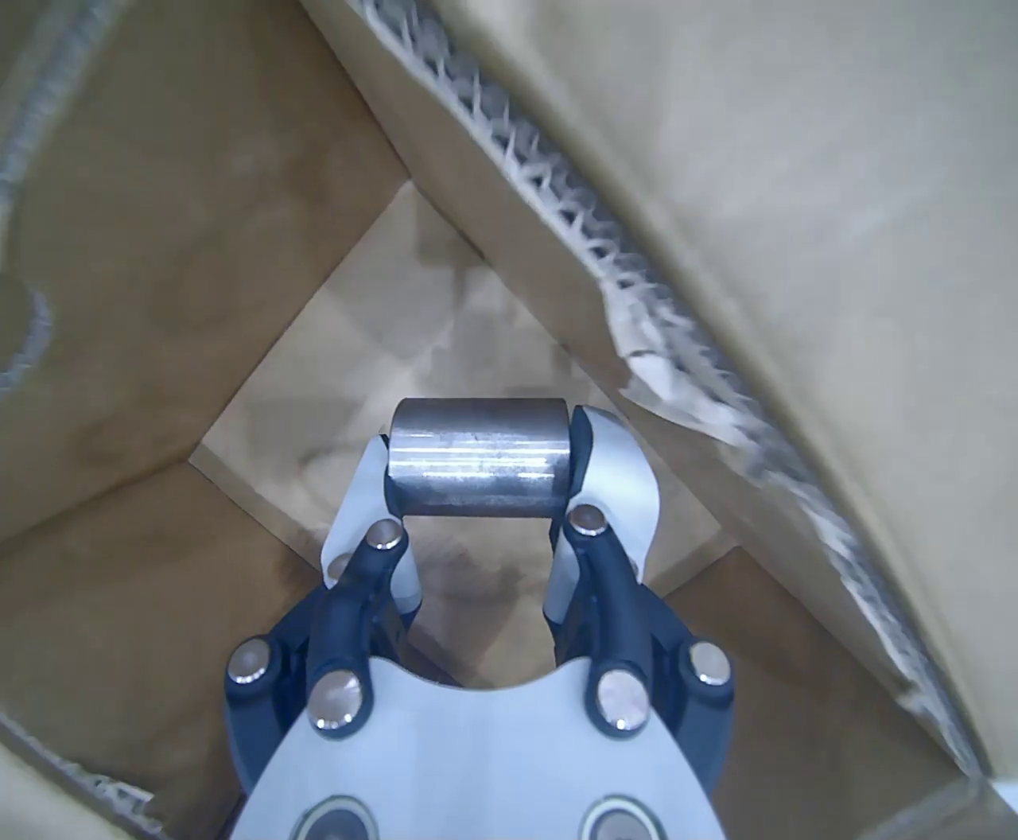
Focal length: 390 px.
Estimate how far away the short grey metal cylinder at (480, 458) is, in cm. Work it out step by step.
Real span ≈ 5.1 cm
Edge pixels: (387, 458), (570, 458)
Span in the image = 570 - 387 = 183 px
Distance = focal length * real span / span in the image = 390 * 5.1 / 183 = 10.9 cm
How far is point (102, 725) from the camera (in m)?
0.131
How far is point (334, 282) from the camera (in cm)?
20.9
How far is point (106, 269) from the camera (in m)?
0.093
